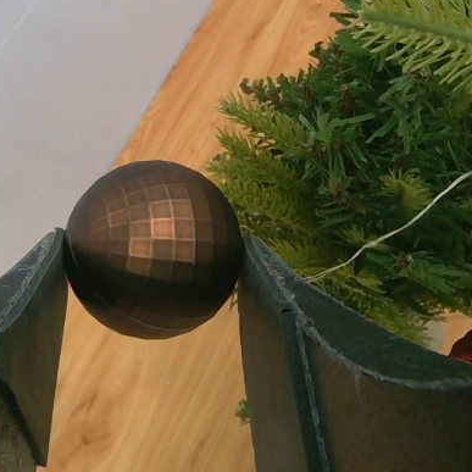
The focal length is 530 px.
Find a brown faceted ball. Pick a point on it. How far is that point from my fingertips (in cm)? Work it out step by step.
Where the fingertips would meet: at (154, 246), depth ≈ 14.9 cm
Brown faceted ball: at (155, 240), depth ≈ 12.6 cm
Ahead = object depth − fingertip depth = 12.6 − 14.9 = -2.3 cm
Right of the fingertips ≈ 0.0 cm
Down from the fingertips ≈ -0.4 cm
Distance = √(ahead² + right² + down²) = √((-2.3)² + 0.0² + (-0.4)²) = 2.3 cm
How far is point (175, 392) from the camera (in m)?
0.521
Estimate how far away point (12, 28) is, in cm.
50.5
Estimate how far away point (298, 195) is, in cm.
20.0
